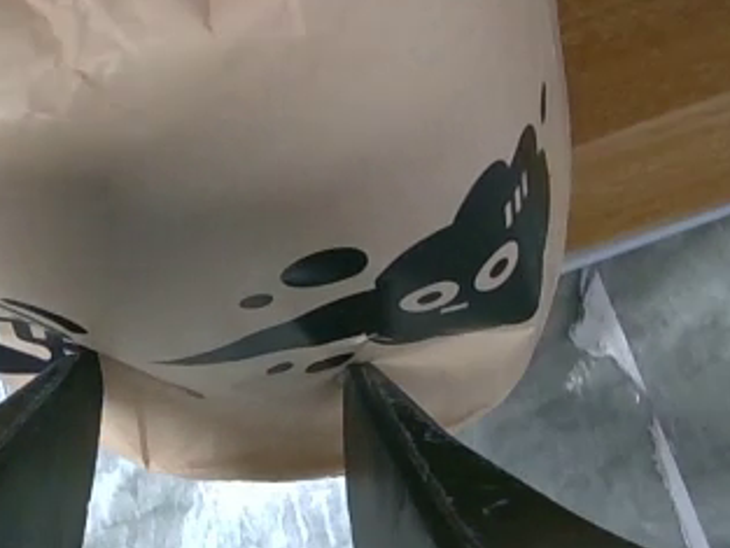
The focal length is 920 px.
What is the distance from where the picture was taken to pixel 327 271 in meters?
0.11

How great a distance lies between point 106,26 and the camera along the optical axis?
7.4 cm

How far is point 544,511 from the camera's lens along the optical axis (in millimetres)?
89

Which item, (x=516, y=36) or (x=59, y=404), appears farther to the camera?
(x=59, y=404)

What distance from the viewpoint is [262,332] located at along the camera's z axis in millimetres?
116

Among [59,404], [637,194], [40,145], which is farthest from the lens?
[637,194]

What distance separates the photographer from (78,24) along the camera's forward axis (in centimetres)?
7.5

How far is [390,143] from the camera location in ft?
0.30

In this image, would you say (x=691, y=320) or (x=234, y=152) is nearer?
(x=234, y=152)

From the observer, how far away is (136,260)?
0.313 feet

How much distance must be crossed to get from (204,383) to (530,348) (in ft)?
0.18

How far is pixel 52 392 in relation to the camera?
0.12m

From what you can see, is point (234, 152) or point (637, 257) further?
point (637, 257)

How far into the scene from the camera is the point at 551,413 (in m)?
0.20

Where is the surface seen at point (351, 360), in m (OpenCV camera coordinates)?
(-0.002, 0.013, 0.134)

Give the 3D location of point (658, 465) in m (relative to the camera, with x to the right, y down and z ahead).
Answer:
(0.059, 0.039, 0.194)

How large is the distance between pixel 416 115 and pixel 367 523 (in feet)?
0.18

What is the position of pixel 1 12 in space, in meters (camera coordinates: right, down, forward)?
(-0.032, -0.023, 0.076)

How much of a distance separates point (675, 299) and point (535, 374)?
1.27 inches

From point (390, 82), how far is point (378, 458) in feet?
0.15

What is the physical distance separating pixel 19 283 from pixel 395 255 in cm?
4.3

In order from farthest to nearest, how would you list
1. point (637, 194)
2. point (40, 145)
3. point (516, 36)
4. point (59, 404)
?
1. point (637, 194)
2. point (59, 404)
3. point (516, 36)
4. point (40, 145)

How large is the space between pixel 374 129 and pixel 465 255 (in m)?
0.03
